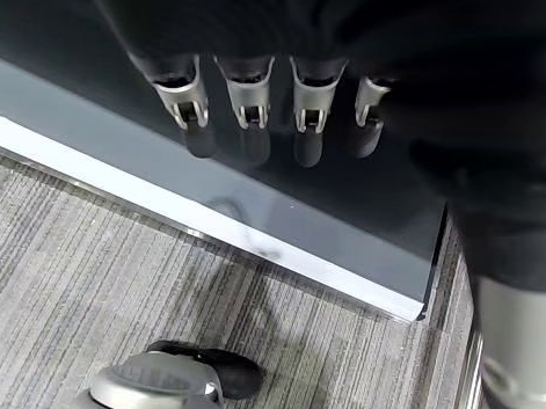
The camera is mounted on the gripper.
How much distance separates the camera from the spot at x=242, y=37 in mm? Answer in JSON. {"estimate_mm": 81}
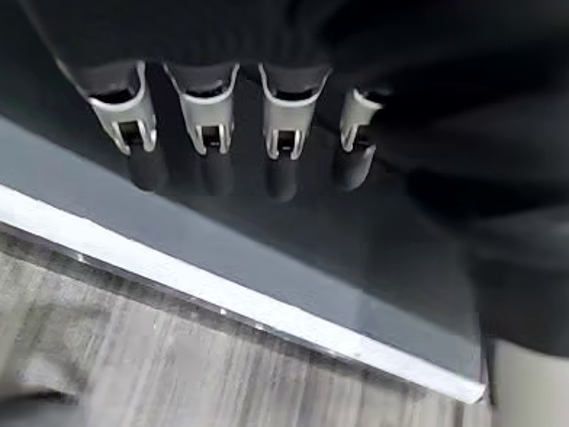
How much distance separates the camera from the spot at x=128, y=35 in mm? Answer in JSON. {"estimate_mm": 76}
